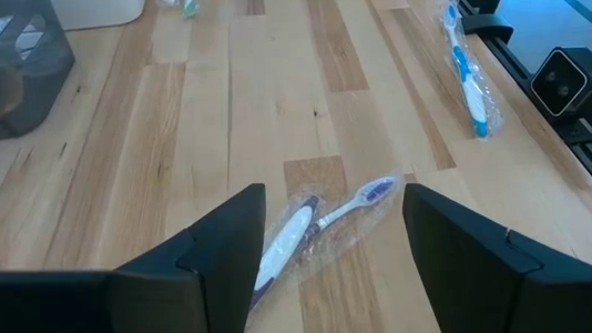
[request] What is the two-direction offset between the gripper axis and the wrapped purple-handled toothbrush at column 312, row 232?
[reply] 0.8 cm to the left, then 8.8 cm down
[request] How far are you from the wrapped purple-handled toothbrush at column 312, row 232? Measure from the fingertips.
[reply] 14.0 cm
